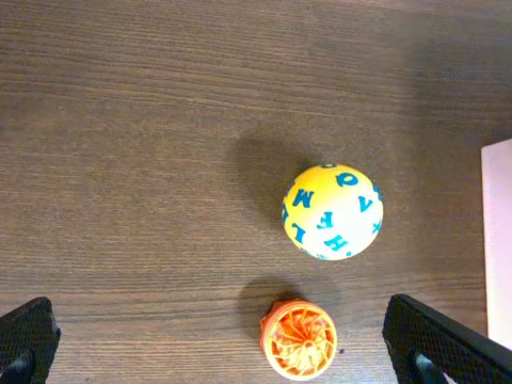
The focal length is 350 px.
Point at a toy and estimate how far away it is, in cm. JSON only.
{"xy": [298, 325], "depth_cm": 23.8}
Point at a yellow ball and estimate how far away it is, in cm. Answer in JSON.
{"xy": [333, 208], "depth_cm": 21.1}
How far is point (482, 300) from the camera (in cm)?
28.5
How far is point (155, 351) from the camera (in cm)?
24.6
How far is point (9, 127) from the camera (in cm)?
25.3
